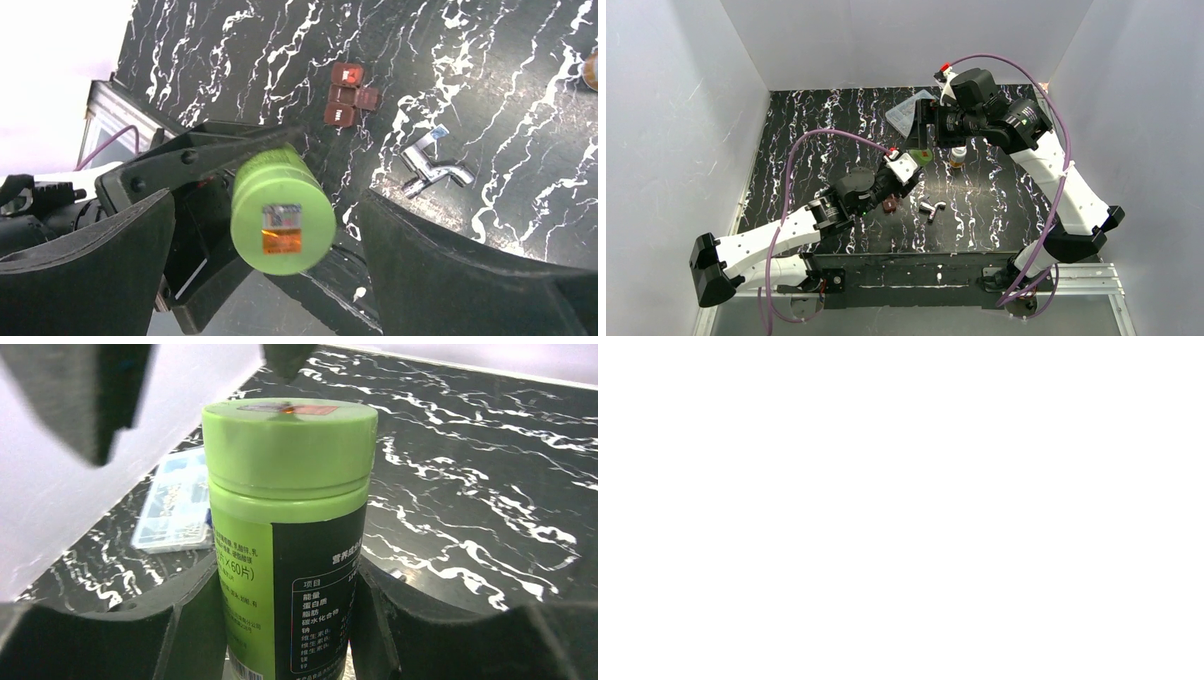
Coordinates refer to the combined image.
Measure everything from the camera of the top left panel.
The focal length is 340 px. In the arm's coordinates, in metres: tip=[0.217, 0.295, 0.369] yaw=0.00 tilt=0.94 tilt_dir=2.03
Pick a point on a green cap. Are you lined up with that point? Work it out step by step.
Green cap: pixel (282, 210)
Spot straight below the gripper: (270, 194)
Gap right in the image ≈ 0.004 m
Gap up in the image ≈ -0.007 m
Image right, in the arm's axes = (cos(yaw), sin(yaw)) = (cos(0.00), sin(0.00)) = (1.000, 0.000)
Image up, in the arm's axes = (-sin(yaw), cos(yaw)) = (0.000, 1.000)
Move = gap right × image right + gap up × image up = 0.004 × (1.000, 0.000) + (-0.007) × (0.000, 1.000) = (0.004, -0.007) m
New position = tip + move = (0.217, 0.295) + (0.004, -0.007) = (0.221, 0.288) m
Length of the move = √(0.004² + (-0.007)²) = 0.008 m
Lined up (within 0.02 m)? 0.008 < 0.02, so yes
